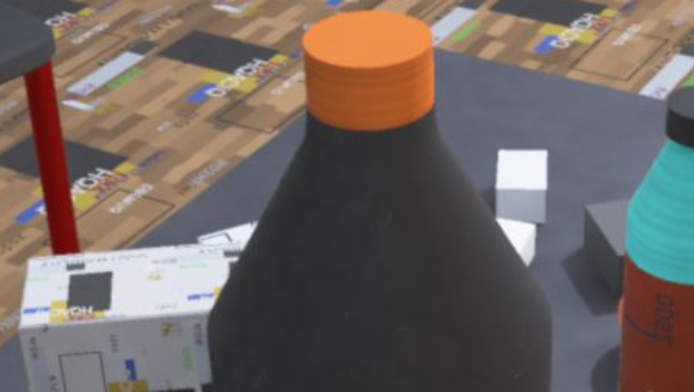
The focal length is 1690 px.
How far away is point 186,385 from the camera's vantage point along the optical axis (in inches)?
22.18

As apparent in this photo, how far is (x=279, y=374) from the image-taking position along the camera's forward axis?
39.9cm

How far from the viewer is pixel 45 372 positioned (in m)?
0.56

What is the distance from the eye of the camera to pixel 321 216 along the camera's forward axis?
0.39m

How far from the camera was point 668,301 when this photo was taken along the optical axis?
680 mm

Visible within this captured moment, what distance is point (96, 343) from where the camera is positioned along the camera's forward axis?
552 millimetres

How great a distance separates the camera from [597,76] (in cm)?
246.8

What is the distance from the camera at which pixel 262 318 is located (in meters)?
0.40

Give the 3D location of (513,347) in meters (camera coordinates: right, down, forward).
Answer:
(0.040, 0.036, 0.404)

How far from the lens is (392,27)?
0.39 metres
